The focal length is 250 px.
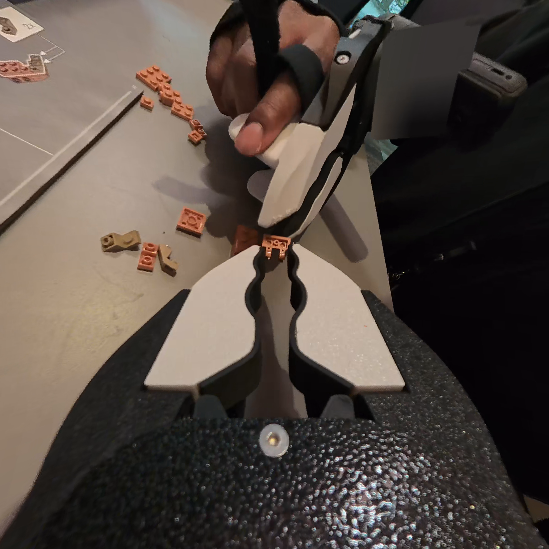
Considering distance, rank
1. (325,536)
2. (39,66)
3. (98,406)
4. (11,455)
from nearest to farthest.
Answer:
1. (325,536)
2. (98,406)
3. (11,455)
4. (39,66)

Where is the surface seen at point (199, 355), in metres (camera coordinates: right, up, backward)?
(-0.021, -0.022, -0.071)

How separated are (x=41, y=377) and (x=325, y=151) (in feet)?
0.555

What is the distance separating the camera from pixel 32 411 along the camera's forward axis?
0.329 feet

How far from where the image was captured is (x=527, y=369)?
0.185 meters

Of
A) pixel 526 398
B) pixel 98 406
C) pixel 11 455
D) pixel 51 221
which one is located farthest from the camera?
pixel 526 398

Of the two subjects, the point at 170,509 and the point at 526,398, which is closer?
the point at 170,509

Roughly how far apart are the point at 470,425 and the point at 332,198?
0.817ft

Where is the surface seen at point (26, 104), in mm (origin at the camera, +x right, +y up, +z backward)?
(-138, 95, -140)

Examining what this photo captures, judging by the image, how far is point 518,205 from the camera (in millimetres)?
206

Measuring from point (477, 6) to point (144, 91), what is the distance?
851 mm

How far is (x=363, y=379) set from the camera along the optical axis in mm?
64

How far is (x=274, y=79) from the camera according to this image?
5.27 inches

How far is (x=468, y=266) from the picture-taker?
22.2 centimetres

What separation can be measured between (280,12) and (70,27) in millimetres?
153

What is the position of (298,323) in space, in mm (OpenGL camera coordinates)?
(8, -15, -80)

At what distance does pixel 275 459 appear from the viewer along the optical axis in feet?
0.156

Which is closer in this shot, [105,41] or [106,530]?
[106,530]

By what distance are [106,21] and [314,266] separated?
0.870 ft

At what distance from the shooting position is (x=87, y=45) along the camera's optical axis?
17.9 cm

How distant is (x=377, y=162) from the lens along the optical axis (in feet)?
3.208

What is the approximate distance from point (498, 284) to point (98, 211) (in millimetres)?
292

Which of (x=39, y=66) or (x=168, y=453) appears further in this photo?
(x=39, y=66)
